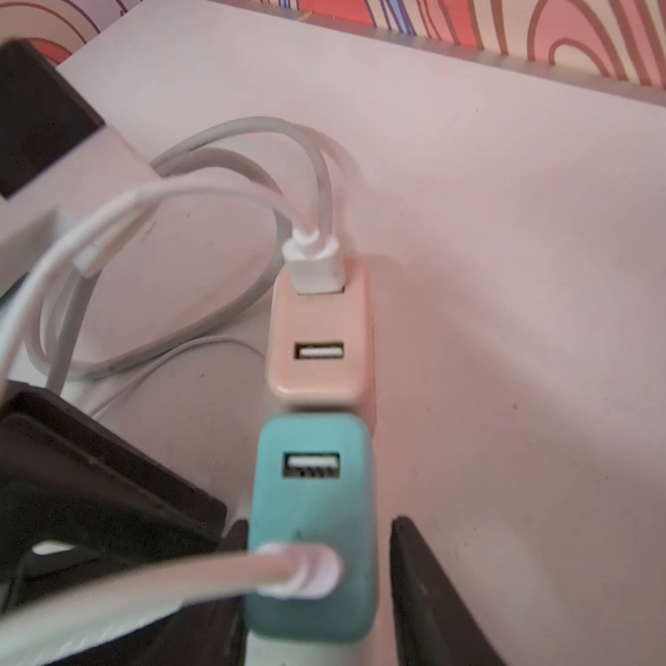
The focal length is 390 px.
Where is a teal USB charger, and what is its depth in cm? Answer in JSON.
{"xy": [314, 468], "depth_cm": 8.5}
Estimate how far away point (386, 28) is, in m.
0.325
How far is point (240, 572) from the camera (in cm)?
6.7
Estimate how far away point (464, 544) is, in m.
0.131
